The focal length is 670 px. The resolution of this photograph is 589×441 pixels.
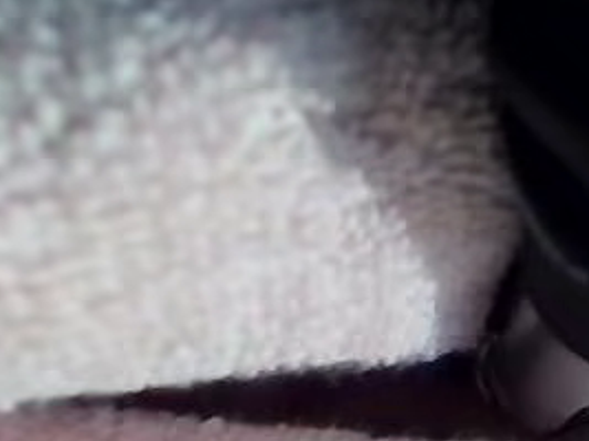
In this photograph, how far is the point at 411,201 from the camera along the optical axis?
0.267ft

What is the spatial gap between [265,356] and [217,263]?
0.041 feet

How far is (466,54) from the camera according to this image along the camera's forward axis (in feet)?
0.252

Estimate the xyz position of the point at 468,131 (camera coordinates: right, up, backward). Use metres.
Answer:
(0.021, 0.011, -0.078)

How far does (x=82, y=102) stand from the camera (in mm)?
75

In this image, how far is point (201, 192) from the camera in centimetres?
7.9

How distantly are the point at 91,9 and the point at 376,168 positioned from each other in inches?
1.31

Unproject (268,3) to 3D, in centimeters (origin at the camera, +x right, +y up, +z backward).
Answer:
(-0.2, 2.3, -7.6)

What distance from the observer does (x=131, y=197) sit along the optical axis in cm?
7.7

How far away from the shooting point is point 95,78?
7.4cm

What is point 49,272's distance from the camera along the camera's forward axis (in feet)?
0.260

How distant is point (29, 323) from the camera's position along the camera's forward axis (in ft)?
0.265

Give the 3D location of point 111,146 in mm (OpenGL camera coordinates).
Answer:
(-18, 7, -76)

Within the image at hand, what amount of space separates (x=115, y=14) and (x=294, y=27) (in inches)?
0.70

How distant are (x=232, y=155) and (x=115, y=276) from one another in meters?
0.019

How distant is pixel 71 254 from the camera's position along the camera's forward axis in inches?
3.09

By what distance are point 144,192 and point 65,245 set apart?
10mm
